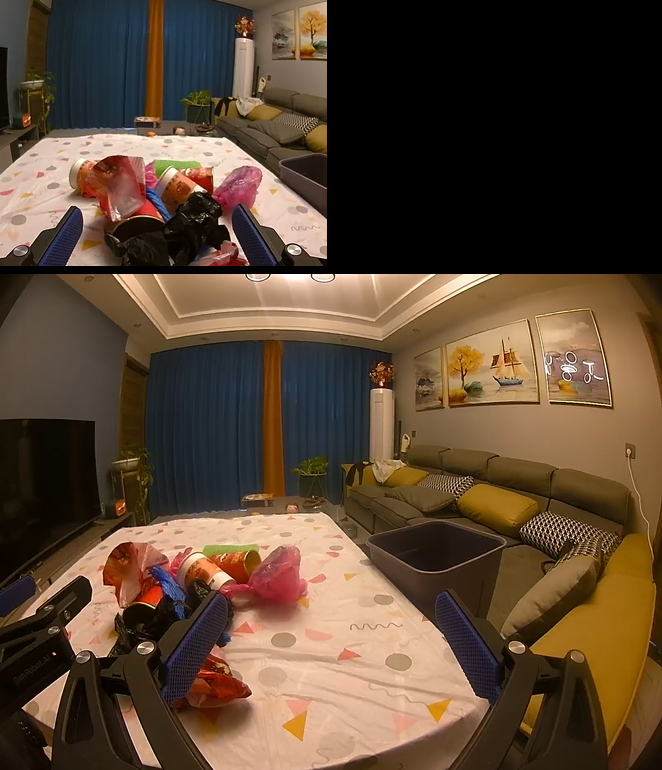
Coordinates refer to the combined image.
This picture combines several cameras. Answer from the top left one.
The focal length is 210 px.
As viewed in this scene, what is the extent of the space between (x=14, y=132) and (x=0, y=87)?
484 mm

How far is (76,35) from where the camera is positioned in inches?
118.92

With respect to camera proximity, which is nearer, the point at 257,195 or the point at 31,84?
the point at 257,195

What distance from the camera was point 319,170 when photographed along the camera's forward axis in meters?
0.551

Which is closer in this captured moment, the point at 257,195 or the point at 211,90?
the point at 257,195

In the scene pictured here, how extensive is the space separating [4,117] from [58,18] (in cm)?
221.1

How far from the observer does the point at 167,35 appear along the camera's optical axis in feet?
10.695

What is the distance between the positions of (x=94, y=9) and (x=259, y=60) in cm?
298.3

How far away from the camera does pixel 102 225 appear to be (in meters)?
0.322

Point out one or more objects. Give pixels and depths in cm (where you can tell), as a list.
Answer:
- clear red bag (119, 186)
- pink bag (238, 186): 35.5 cm

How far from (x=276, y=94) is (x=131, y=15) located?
257.9 centimetres

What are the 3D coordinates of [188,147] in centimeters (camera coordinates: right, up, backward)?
(8.8, -5.1, -73.0)

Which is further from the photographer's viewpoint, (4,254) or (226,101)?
(226,101)

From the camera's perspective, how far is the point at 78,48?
308.4 cm

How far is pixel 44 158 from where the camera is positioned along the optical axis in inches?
22.50

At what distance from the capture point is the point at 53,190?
407 mm

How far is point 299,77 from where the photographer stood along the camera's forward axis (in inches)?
94.51

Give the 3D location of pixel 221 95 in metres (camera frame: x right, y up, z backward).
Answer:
(1.030, 0.688, -3.622)
